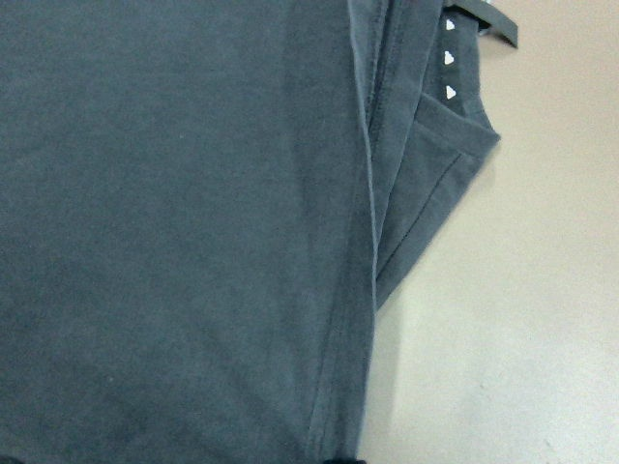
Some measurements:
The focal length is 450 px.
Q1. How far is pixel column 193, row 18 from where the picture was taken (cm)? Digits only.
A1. 22.9

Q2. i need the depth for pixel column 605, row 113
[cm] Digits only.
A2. 26.1

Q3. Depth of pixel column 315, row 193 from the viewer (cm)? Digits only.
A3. 21.8

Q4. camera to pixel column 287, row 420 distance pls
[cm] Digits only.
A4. 19.7

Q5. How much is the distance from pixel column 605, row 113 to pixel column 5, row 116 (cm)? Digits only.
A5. 32.6

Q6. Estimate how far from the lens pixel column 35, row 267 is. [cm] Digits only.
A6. 21.5

